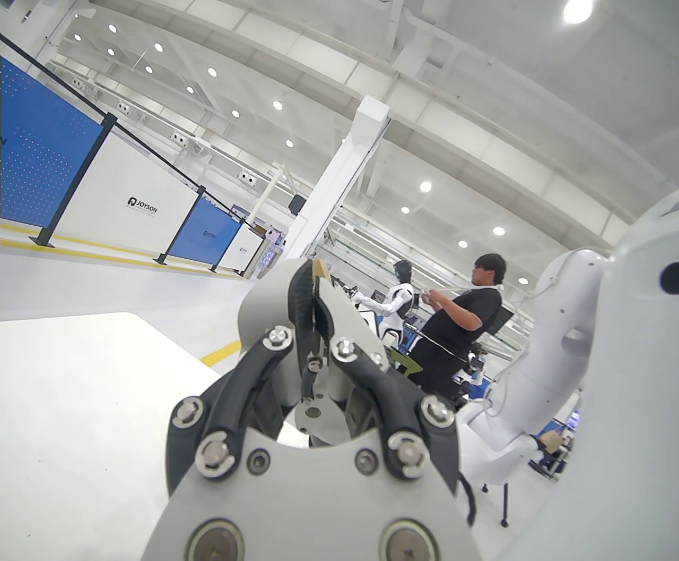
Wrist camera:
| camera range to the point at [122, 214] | 240 centimeters. |
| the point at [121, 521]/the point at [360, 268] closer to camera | The point at [121, 521]. |
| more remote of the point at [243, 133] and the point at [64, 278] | The point at [243, 133]. |
